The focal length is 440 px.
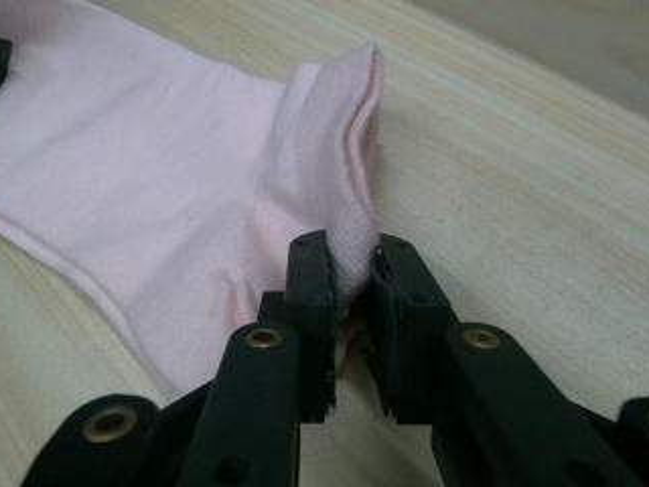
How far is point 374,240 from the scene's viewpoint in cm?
9.3

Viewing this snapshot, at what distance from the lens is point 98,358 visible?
11.8cm

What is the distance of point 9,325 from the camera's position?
126 mm

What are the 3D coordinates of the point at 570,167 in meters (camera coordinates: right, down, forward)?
(0.067, -0.021, 0.121)

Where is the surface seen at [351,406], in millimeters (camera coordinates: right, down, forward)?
(6, 39, 104)

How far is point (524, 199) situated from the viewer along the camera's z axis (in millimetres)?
120

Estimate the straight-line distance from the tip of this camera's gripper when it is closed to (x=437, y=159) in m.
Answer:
0.04

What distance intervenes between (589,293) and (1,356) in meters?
0.16

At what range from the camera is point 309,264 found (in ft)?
0.28

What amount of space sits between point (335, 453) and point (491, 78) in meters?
0.12

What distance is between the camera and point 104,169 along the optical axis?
0.13m

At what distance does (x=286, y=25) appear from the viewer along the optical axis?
158 mm

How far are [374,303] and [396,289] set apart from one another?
1.0 centimetres

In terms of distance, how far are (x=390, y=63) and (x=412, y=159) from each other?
0.04 meters

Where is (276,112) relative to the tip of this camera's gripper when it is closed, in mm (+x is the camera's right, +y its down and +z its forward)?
(-18, -43, 9)

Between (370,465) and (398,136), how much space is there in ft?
0.29

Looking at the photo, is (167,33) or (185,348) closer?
(185,348)

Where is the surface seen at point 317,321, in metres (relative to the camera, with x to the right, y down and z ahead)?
(-0.001, 0.013, 0.074)

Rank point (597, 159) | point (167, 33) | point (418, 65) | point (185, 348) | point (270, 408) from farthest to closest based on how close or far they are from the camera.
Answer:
1. point (167, 33)
2. point (418, 65)
3. point (597, 159)
4. point (185, 348)
5. point (270, 408)

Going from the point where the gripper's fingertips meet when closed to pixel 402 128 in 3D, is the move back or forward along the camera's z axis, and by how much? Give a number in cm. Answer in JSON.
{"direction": "forward", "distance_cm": 2.2}

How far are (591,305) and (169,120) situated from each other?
12.7 cm

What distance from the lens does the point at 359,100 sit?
99 millimetres

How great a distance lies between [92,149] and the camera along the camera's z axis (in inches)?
5.36

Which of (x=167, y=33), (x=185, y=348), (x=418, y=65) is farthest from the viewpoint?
(x=167, y=33)

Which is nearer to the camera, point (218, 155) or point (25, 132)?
point (218, 155)

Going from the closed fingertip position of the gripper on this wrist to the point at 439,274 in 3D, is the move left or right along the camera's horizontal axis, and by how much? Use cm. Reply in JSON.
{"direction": "right", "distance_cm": 2.5}

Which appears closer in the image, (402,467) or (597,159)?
(402,467)
